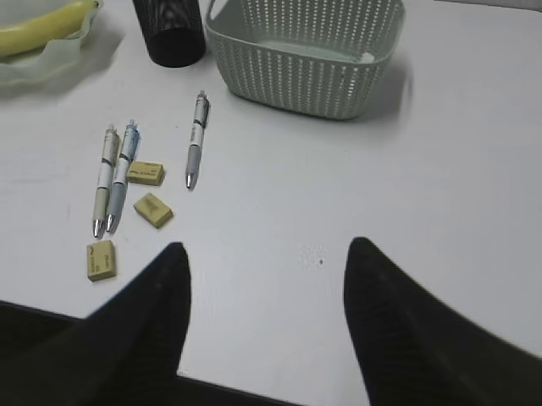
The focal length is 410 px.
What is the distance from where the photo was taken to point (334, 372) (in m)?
0.319

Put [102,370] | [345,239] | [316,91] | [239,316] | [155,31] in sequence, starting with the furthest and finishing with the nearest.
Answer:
[155,31] → [316,91] → [345,239] → [239,316] → [102,370]

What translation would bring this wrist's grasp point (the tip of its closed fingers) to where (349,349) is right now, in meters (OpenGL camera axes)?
(0.061, -0.102, -0.207)

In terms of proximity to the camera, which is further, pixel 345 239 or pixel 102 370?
pixel 345 239

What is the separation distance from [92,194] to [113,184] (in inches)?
0.96

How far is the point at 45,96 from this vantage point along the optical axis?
497 millimetres

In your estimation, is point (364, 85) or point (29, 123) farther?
point (29, 123)

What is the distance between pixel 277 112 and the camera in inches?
18.92

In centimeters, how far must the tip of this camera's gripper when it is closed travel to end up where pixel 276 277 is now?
24.7

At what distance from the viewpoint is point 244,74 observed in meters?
0.449

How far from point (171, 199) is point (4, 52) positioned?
0.304 metres

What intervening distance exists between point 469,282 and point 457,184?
10.5cm

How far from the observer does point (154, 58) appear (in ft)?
1.728

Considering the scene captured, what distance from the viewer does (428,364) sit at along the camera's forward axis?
0.066 metres

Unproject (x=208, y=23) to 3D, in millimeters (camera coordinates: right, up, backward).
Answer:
(-68, 175, -444)

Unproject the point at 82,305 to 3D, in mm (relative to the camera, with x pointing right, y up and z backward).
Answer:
(-159, -99, -349)

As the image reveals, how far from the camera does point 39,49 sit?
21.39 inches

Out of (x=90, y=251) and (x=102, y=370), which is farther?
(x=90, y=251)

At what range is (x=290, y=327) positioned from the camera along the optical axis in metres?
0.338

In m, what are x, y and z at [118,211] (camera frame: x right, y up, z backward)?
(-0.148, -0.024, -0.401)

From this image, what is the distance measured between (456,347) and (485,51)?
0.576 metres

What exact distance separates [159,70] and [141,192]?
18.7cm

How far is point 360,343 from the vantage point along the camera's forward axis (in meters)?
0.107

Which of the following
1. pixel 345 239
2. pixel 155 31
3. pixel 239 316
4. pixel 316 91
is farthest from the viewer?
pixel 155 31

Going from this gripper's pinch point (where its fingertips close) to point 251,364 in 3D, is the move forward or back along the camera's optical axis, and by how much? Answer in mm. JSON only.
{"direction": "forward", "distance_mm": 202}

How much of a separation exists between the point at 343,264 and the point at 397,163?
0.133 m

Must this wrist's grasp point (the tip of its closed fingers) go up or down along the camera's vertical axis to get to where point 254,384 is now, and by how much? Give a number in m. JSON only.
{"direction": "down", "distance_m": 0.123}
